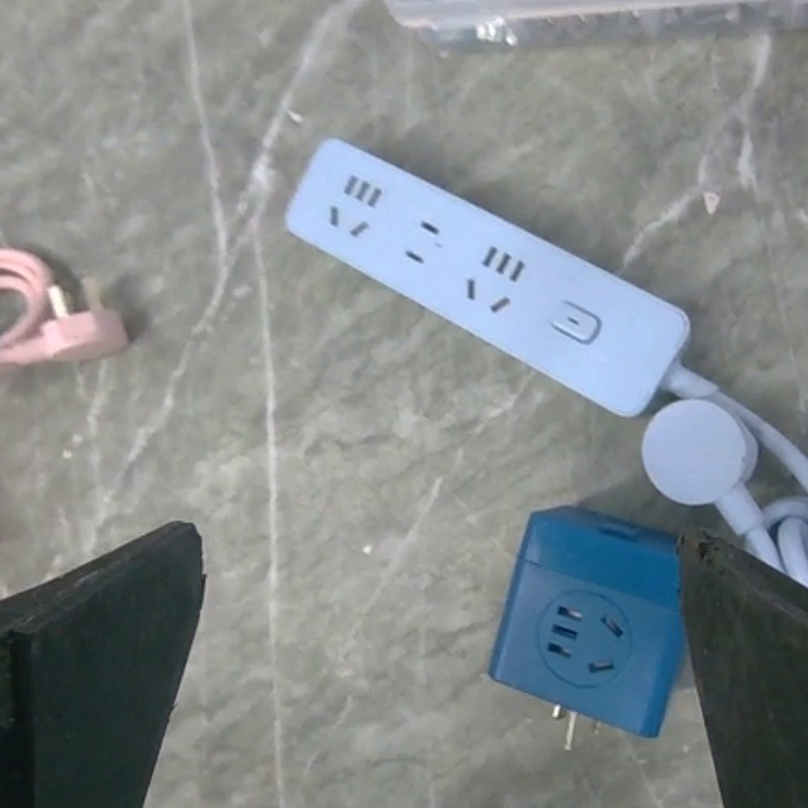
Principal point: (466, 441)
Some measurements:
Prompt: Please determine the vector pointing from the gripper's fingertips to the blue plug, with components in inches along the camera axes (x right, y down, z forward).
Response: (1.8, 1.8, 4.4)

